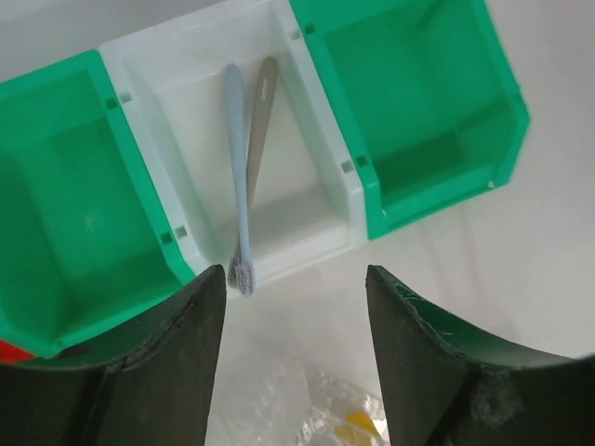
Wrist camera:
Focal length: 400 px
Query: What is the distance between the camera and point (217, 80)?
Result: Looks like 31.5 centimetres.
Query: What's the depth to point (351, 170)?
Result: It's roughly 25.2 centimetres from the lens.
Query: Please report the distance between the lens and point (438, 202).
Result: The depth is 29.9 centimetres.
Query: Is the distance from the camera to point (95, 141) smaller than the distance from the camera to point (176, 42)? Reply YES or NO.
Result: NO.
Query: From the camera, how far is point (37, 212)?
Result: Close to 31.1 centimetres.
